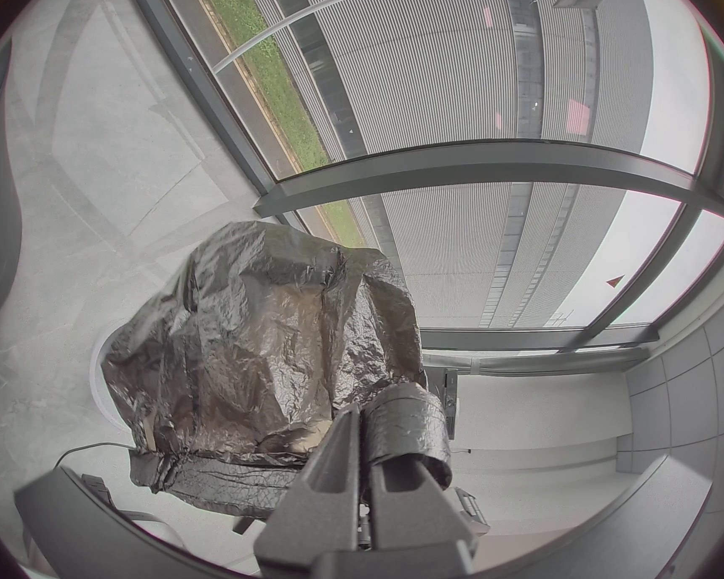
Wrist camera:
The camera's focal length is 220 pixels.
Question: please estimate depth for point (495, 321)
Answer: approximately 1.476 m

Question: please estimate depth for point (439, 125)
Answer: approximately 0.561 m

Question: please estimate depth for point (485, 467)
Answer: approximately 1.616 m

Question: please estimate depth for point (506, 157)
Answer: approximately 0.499 m

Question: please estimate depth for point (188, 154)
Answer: approximately 0.517 m

